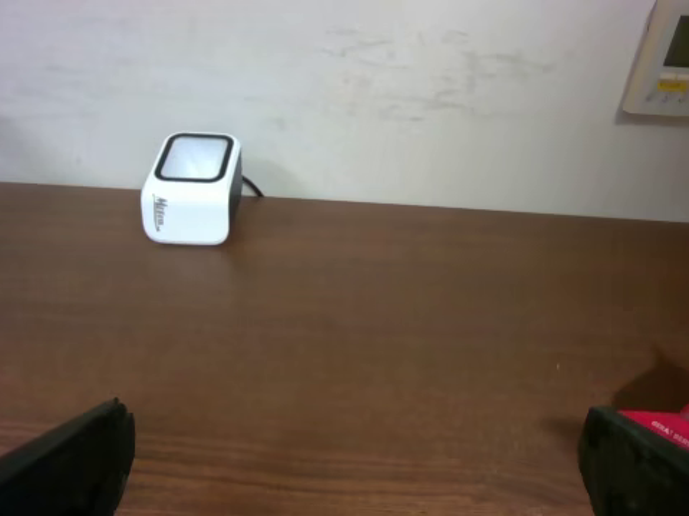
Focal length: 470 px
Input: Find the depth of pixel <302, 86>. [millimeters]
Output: 563 mm
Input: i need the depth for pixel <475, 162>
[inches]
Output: 24 in
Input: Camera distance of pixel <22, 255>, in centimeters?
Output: 47 cm
